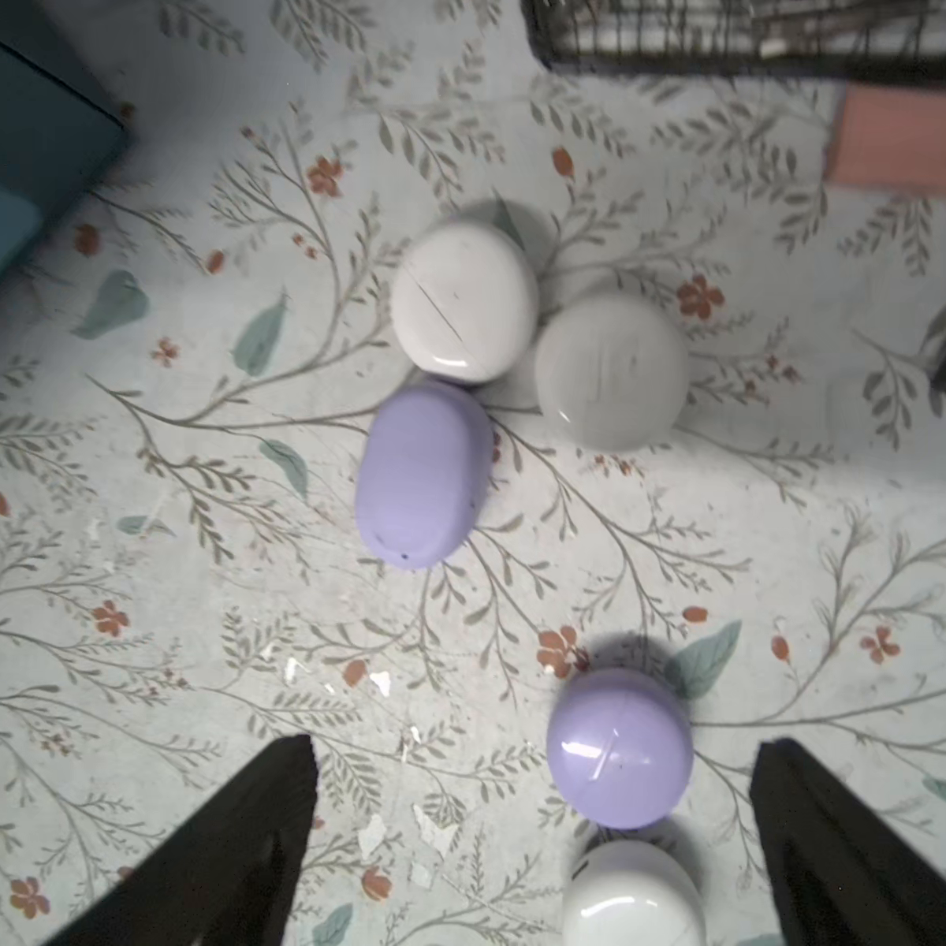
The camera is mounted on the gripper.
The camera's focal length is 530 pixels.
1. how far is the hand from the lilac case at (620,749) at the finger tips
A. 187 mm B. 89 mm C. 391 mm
B
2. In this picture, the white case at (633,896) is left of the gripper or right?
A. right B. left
A
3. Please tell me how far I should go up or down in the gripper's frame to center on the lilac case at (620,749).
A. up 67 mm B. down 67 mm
B
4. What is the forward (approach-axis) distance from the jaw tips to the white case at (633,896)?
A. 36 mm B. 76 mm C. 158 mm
A
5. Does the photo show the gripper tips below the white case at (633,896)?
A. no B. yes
A
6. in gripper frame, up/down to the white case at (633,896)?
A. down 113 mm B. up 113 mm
A
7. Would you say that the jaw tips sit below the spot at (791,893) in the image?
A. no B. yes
A
